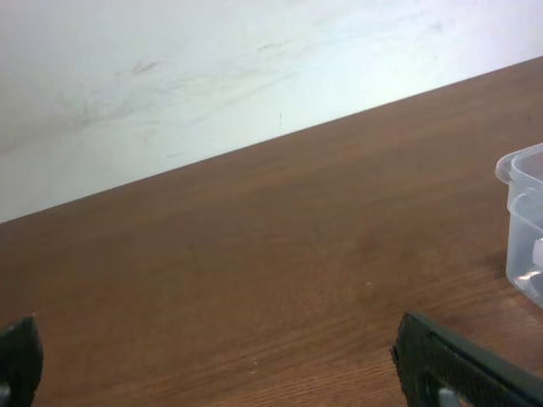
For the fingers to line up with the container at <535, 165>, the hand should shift 0.209 meters to the right.
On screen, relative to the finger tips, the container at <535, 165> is higher.
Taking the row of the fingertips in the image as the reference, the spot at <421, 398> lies below it.
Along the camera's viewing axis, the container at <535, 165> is 0.240 meters out.
